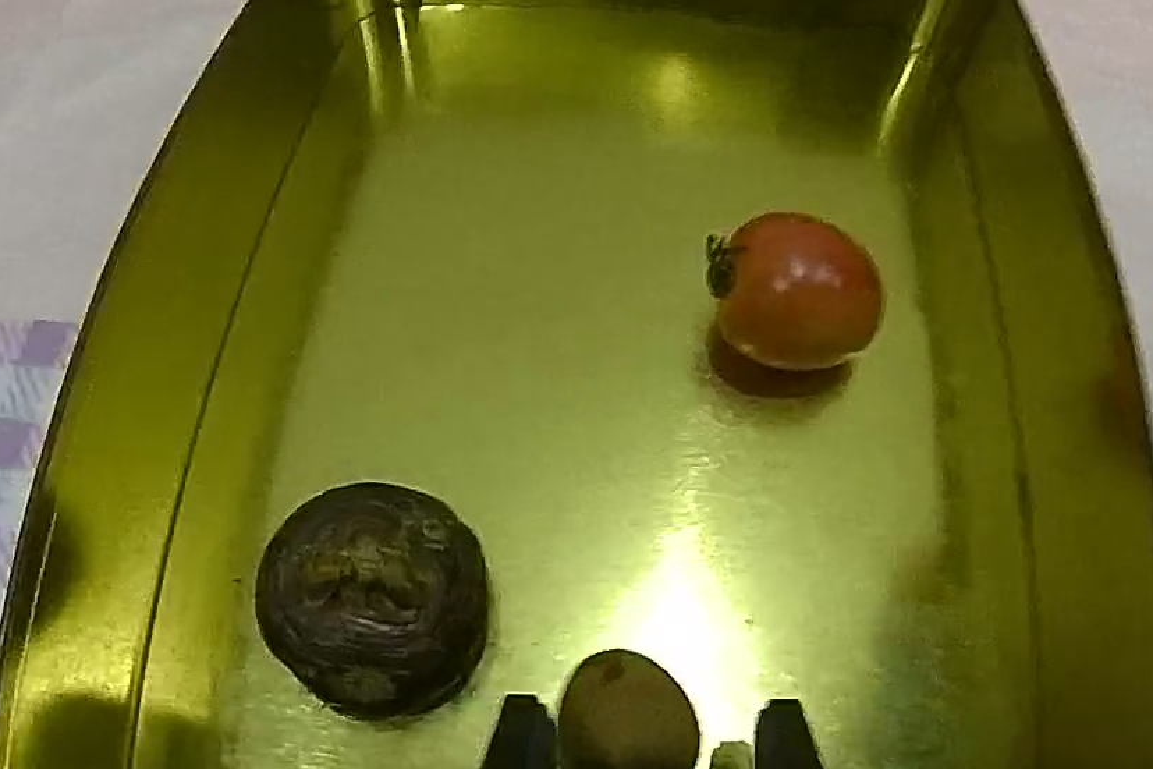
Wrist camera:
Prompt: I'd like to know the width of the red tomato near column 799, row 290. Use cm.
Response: 3.3 cm.

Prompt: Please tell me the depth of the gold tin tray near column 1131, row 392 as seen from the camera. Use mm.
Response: 126 mm.

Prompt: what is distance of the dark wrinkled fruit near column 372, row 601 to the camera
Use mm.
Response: 128 mm.

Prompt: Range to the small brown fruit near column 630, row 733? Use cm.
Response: 12.4 cm.

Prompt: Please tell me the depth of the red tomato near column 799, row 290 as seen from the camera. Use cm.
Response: 15.4 cm.

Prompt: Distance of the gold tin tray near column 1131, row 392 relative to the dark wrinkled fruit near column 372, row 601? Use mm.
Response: 128 mm.

